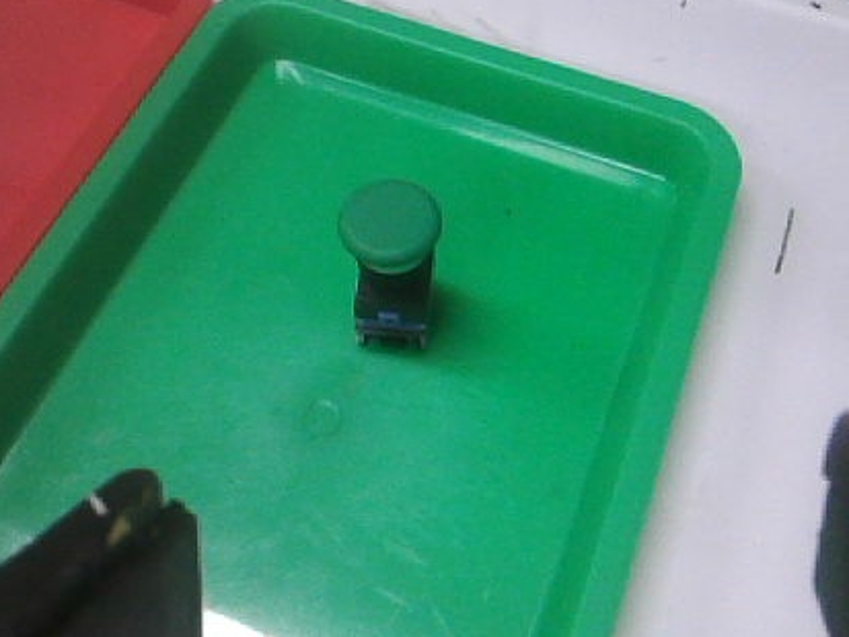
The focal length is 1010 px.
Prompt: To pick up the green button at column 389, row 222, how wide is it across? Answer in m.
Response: 0.036 m

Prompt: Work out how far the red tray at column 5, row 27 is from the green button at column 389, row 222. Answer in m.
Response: 0.264 m

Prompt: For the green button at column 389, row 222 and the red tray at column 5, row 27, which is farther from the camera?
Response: the red tray

